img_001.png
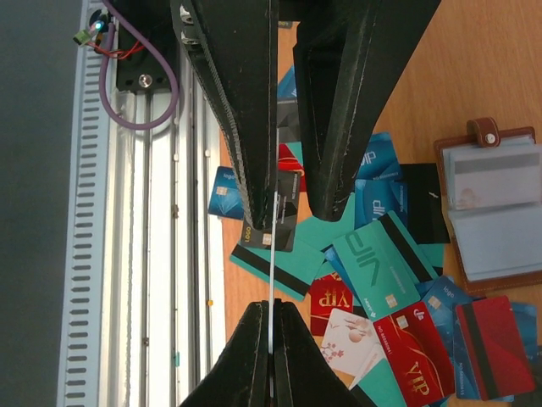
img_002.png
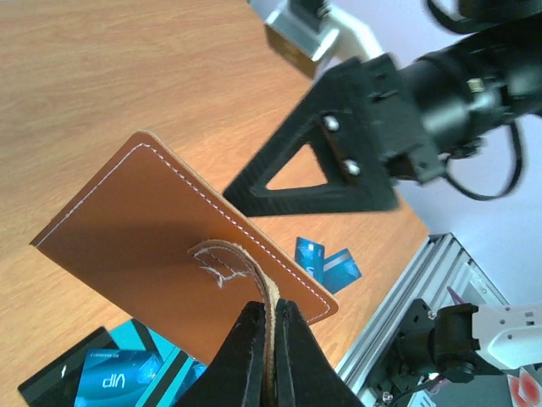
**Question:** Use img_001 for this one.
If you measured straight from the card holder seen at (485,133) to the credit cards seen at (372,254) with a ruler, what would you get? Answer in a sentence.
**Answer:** The real-world distance between the card holder seen at (485,133) and the credit cards seen at (372,254) is approximately 162 millimetres.

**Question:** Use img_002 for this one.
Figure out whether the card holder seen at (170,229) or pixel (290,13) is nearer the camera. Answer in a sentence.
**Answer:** Out of pixel (290,13) and the card holder seen at (170,229), closest to the camera is the card holder seen at (170,229).

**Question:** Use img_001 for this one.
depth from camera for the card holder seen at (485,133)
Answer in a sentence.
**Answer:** The distance from the camera to the card holder seen at (485,133) is 323 millimetres.

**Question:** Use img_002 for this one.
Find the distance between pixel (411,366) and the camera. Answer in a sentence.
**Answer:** The range from the camera to pixel (411,366) is 494 millimetres.

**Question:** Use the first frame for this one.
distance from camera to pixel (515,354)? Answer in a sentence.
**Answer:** The estimated depth of pixel (515,354) from the camera is 307 millimetres.

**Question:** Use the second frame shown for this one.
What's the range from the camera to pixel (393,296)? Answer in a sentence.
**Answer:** From the look of it, pixel (393,296) is 575 millimetres from the camera.

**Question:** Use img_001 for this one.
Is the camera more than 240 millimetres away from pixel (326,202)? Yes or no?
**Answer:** No.

